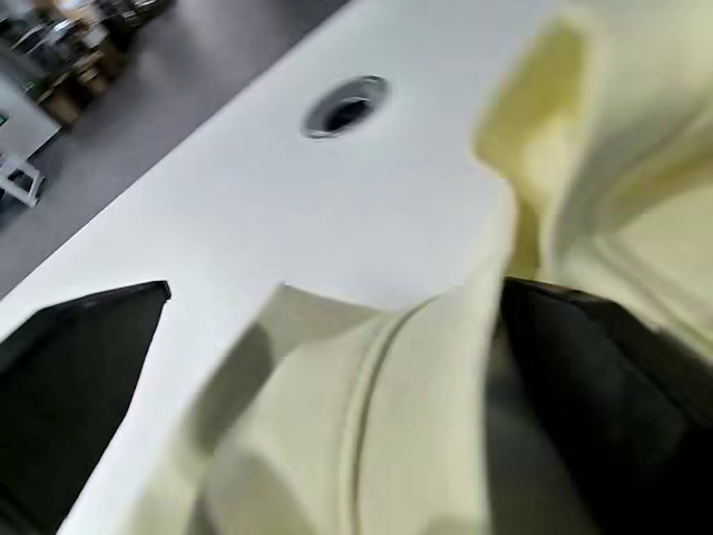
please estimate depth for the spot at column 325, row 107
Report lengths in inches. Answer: ~10.0 inches
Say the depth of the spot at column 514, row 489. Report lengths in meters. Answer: ~0.074 meters
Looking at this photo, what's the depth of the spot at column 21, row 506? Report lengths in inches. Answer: ~2.0 inches
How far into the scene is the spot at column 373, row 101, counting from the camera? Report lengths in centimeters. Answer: ~23.7 centimeters
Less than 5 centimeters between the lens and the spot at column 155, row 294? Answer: No
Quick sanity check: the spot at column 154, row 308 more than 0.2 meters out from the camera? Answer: No
